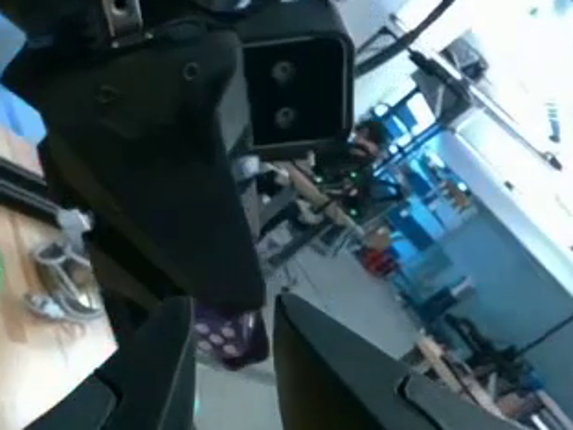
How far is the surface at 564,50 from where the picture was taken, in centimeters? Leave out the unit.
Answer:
435.0
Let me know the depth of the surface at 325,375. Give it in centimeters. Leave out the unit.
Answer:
8.4
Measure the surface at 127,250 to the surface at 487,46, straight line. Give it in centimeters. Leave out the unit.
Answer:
472.2
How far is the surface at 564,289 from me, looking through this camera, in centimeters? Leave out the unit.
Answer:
440.6
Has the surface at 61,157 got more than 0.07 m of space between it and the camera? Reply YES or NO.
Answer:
YES
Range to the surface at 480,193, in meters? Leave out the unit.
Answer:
4.672
